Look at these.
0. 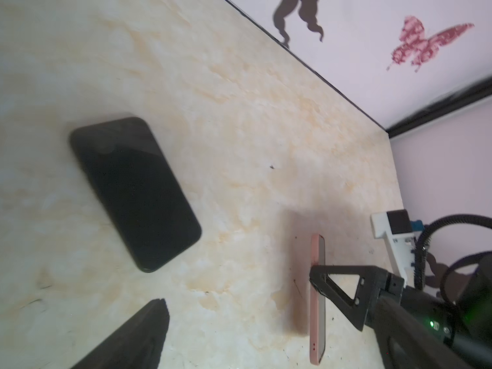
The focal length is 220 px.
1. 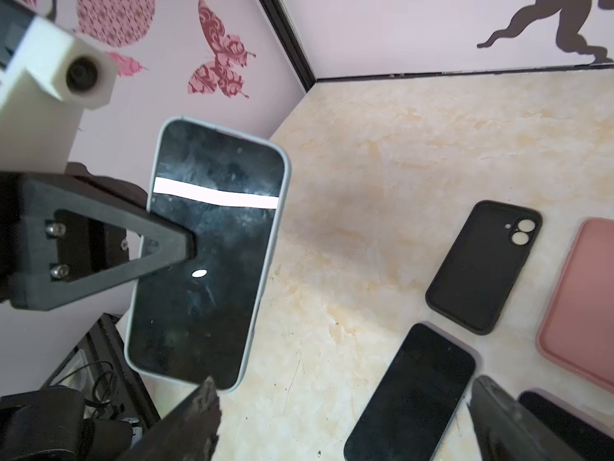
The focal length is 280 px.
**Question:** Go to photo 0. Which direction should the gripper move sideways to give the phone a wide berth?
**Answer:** right

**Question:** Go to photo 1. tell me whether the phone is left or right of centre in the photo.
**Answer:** left

